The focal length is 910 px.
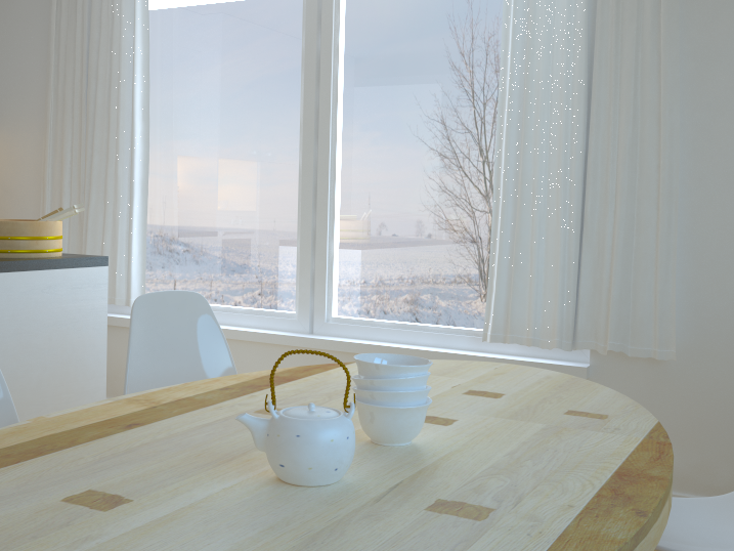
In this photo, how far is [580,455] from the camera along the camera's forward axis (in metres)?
1.70

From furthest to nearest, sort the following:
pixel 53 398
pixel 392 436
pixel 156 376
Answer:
pixel 53 398 → pixel 156 376 → pixel 392 436

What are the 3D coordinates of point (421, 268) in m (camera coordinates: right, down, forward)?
(0.25, -0.03, 4.21)

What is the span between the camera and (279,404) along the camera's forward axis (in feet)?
6.68

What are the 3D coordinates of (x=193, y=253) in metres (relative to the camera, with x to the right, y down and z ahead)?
(-0.92, -0.12, 4.79)

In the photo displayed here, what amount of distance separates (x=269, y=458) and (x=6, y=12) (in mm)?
4616

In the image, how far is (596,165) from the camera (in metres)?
3.66

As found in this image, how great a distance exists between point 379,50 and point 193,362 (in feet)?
6.74

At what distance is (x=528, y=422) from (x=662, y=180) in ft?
6.28

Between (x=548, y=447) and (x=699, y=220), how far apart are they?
2126 millimetres

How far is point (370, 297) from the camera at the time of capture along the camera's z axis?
434 centimetres

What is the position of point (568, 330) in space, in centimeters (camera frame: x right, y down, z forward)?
(81, 22, 369)

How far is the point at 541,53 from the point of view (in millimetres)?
3720

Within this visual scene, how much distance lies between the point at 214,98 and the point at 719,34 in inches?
96.5

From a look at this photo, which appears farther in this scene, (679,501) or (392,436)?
(679,501)

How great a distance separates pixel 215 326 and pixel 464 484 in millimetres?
1508

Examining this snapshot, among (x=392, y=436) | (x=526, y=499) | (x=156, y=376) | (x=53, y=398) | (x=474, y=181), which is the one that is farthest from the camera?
(x=474, y=181)

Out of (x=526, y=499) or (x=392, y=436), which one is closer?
(x=526, y=499)

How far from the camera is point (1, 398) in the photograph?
2.21 metres

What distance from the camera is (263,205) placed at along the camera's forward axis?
458 cm

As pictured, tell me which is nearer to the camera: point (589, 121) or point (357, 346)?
point (589, 121)

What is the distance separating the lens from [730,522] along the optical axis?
219 cm

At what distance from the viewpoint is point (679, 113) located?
3.53 metres
